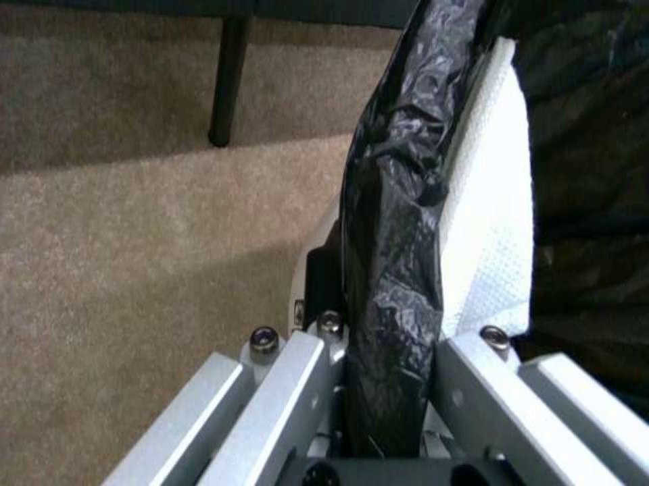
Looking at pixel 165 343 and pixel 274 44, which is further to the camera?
pixel 274 44

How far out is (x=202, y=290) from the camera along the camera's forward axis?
1.252ft

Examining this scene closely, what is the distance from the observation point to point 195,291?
37.9 centimetres

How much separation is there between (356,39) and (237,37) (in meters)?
0.34

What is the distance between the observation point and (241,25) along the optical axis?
29.5cm

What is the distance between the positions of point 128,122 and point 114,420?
9.94 inches

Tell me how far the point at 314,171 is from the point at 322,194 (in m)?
0.03

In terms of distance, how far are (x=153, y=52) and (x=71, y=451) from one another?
0.35m

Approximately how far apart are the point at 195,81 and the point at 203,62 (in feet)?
0.09

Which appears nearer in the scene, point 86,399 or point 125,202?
point 86,399

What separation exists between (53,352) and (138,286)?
3.35 inches

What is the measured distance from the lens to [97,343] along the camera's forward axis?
329 mm

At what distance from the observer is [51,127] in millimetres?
357

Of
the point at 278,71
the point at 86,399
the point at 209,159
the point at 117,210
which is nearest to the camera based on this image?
the point at 86,399

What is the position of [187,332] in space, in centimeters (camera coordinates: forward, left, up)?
(36.5, 15.1, -7.6)

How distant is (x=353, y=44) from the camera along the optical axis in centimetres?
57.8

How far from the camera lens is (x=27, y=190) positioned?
0.34 meters

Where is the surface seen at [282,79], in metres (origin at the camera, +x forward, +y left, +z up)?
(0.498, 0.060, 0.185)

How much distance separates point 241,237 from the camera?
415 mm

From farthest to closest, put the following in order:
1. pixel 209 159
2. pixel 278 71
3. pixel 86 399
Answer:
pixel 278 71 > pixel 209 159 > pixel 86 399

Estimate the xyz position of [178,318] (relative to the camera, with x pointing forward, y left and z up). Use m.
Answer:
(0.365, 0.161, -0.064)

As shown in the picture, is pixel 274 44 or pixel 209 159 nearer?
pixel 209 159

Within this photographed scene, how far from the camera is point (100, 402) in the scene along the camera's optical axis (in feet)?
1.04
